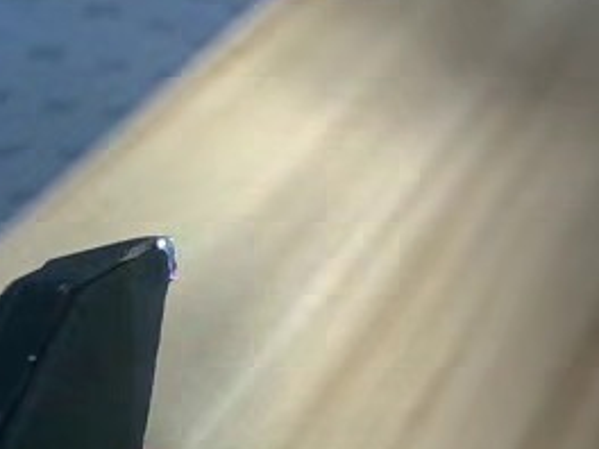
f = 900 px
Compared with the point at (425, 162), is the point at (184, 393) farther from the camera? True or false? False.
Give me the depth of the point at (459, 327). It's 0.291m away.
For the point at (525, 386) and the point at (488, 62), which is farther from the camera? The point at (488, 62) lies farther out.
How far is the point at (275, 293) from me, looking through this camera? Roughly 0.294m from the viewpoint.
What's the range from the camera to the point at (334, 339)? The depth is 0.287m.
